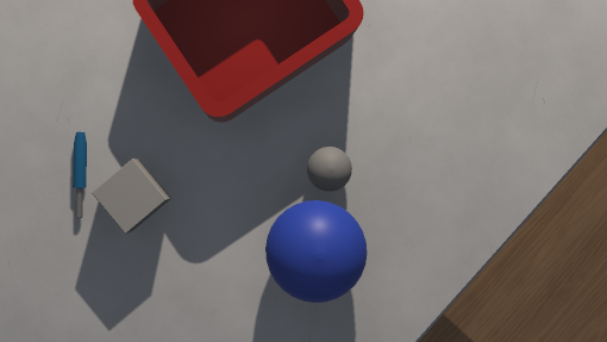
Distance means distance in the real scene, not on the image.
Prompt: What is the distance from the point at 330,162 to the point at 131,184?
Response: About 11.3 centimetres

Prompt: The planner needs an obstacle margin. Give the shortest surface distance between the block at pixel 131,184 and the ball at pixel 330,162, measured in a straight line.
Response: About 8.2 centimetres

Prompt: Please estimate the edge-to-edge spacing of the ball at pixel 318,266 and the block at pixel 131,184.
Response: About 6.0 centimetres

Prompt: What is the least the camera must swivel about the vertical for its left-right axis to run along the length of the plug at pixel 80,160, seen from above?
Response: About 90 deg

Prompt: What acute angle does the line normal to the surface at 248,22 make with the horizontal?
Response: About 90 deg

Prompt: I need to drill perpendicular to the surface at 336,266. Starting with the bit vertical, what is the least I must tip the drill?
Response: About 22 deg

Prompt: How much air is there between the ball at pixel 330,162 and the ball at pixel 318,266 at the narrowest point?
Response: About 0.8 centimetres

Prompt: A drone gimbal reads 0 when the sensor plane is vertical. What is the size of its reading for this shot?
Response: About 87 deg

